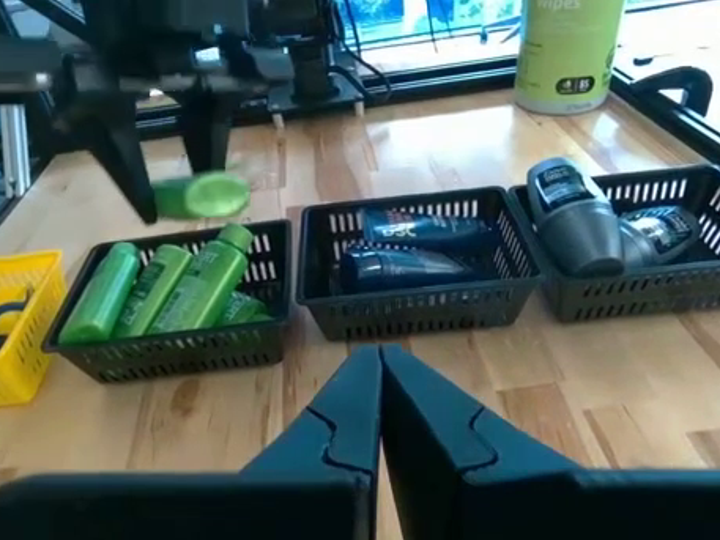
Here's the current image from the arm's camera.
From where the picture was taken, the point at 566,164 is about 36 cm away.
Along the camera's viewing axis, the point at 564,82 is 57 cm out.
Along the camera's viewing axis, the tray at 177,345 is 31 cm out.
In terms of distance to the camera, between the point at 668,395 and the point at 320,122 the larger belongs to the point at 320,122.
